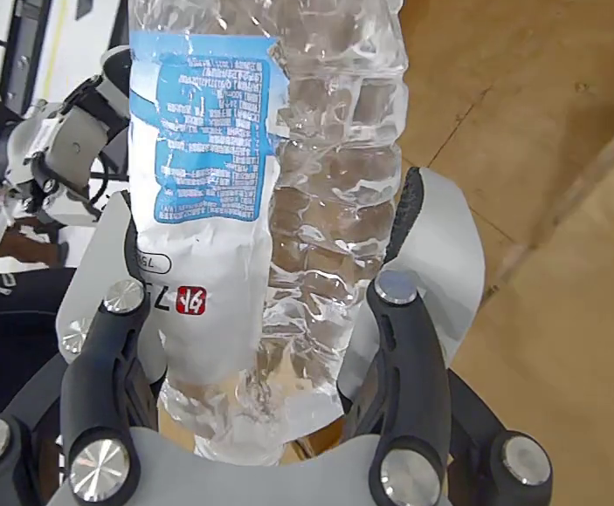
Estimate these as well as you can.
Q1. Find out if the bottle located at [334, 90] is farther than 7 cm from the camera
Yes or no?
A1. yes

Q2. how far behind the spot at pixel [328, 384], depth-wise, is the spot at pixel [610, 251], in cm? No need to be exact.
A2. 13 cm

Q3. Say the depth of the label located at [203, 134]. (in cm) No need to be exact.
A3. 10 cm

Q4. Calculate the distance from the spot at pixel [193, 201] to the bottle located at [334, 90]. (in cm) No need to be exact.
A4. 5 cm

